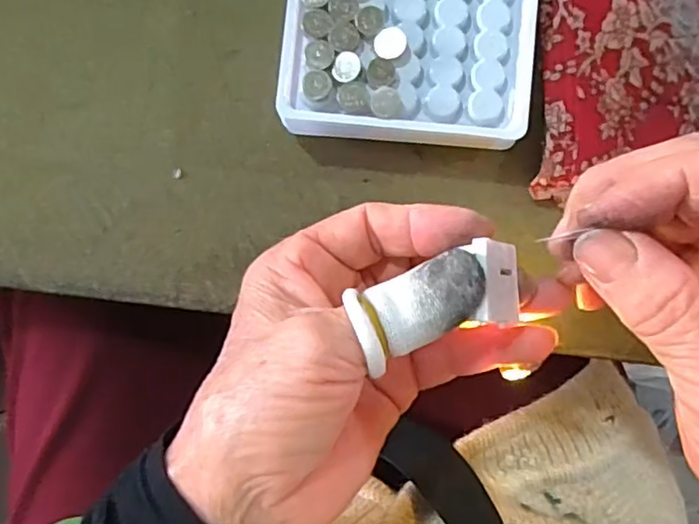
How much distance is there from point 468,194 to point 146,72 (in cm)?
14.7

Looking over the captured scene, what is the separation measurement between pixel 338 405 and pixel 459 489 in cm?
12.4

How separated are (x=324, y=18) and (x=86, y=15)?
4.22 inches

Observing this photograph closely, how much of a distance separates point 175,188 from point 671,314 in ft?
0.606

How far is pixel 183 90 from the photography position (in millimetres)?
248

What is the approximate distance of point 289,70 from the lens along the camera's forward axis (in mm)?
225

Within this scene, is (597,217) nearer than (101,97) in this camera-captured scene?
Yes

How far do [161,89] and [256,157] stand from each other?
50 mm

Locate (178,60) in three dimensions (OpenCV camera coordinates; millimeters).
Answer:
(-74, -86, 248)

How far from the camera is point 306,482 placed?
18.2 centimetres

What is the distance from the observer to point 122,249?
0.803 feet

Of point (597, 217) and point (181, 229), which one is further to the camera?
point (181, 229)

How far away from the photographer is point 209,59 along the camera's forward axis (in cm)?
25.1

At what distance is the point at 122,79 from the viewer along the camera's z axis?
0.246 m

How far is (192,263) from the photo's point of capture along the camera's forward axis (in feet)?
0.815

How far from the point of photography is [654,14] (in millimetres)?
255

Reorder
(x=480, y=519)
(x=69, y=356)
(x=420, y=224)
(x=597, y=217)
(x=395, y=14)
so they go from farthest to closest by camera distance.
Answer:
(x=69, y=356) → (x=480, y=519) → (x=395, y=14) → (x=420, y=224) → (x=597, y=217)

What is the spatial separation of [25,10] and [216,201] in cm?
11.7

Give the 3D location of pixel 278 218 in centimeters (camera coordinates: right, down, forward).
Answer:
(-3.1, -1.8, 25.0)

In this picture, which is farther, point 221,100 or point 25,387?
point 25,387

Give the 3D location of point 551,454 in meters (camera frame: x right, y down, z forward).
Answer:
(0.104, 0.101, 0.324)

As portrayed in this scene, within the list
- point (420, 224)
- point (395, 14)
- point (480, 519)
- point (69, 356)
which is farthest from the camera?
point (69, 356)

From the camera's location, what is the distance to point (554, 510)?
32.5 cm
